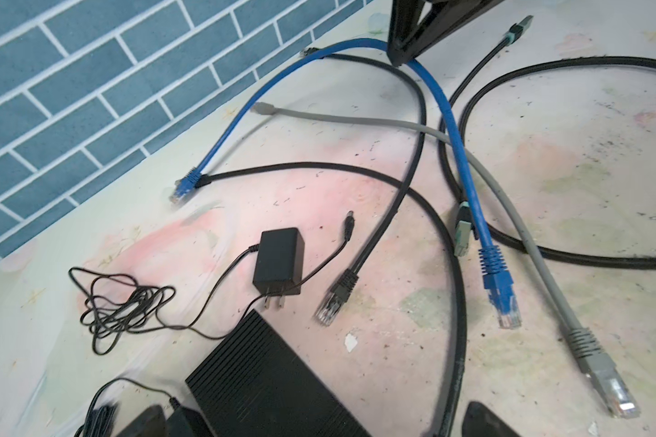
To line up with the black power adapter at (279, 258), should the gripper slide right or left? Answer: Left
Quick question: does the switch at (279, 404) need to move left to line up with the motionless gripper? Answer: No
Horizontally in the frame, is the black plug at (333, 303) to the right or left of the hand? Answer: Right
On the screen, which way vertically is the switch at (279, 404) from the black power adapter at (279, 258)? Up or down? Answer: Down
